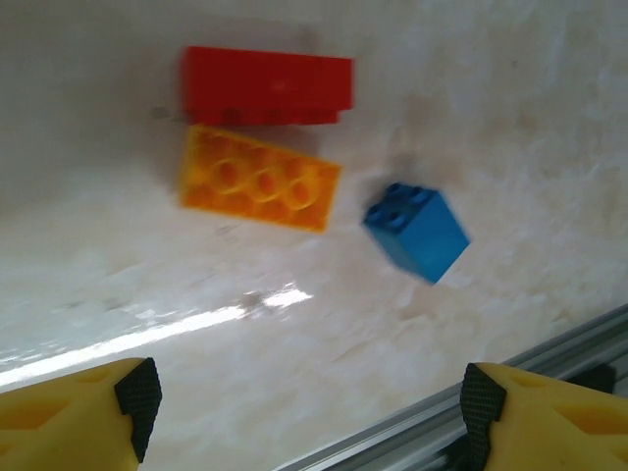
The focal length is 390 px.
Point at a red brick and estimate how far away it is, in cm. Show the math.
Pixel: (265, 86)
Endpoints: (263, 125), (268, 52)
Size in the image = sqrt((268 - 263)^2 + (125 - 52)^2) = 73 px
True size: about 2.5 cm
Depth = focal length * true size / size in the image = 390 * 2.5 / 73 = 13.4 cm
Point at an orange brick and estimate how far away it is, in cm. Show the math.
Pixel: (260, 191)
Endpoints: (182, 164), (334, 193)
Size in the image = sqrt((334 - 182)^2 + (193 - 164)^2) = 155 px
True size: about 6.4 cm
Depth = focal length * true size / size in the image = 390 * 6.4 / 155 = 16.1 cm
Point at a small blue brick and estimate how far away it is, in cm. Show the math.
Pixel: (417, 231)
Endpoints: (383, 197), (453, 261)
Size in the image = sqrt((453 - 383)^2 + (261 - 197)^2) = 95 px
True size: about 4.8 cm
Depth = focal length * true size / size in the image = 390 * 4.8 / 95 = 19.7 cm
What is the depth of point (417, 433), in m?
0.270
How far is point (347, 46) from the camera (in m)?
0.180
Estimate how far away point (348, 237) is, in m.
0.204
